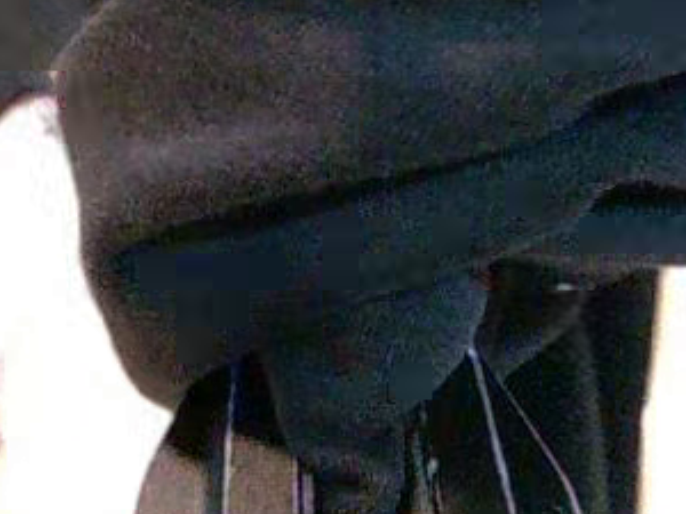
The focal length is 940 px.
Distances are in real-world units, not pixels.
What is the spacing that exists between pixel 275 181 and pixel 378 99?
1.0 centimetres

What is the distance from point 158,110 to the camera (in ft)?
0.245

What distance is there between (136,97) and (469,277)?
3.1cm

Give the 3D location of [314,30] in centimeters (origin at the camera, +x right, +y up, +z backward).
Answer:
(-0.2, 1.7, -7.0)

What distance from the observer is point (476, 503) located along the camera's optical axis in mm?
73

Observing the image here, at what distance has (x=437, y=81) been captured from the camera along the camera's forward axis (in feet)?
0.222

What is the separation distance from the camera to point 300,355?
0.254 ft

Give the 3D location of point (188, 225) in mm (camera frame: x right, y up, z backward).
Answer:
(-13, 3, -76)

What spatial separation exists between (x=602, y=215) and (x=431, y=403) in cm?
2.2

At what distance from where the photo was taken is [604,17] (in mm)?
66

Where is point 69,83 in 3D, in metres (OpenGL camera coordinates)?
(-0.024, 0.015, -0.079)

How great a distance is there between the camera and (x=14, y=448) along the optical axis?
1115 millimetres

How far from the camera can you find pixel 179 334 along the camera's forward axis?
8.0 centimetres

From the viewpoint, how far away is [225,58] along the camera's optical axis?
7.2 cm

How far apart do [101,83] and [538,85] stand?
0.116 ft

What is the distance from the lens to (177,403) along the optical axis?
87 millimetres

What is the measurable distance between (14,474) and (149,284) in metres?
1.116
